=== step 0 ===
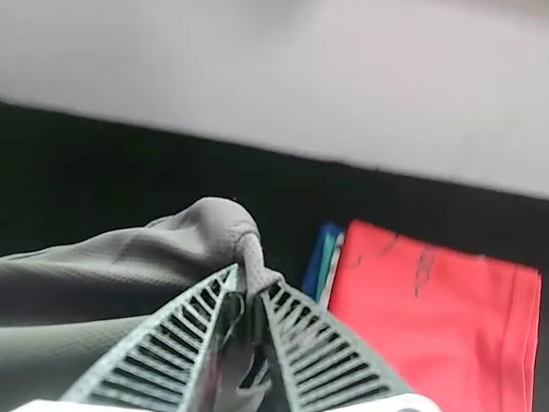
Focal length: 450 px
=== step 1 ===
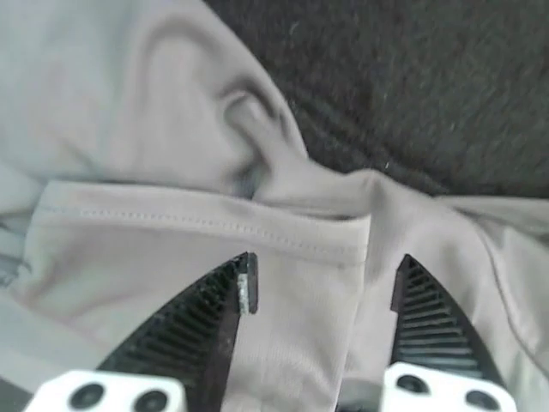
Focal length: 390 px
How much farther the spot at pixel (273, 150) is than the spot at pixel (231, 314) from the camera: 28 mm.
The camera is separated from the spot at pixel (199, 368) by 84 mm.
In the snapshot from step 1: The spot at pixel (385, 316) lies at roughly 159 mm from the camera.
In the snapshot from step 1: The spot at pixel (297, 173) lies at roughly 143 mm from the camera.
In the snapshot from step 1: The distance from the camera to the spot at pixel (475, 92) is 140 mm.
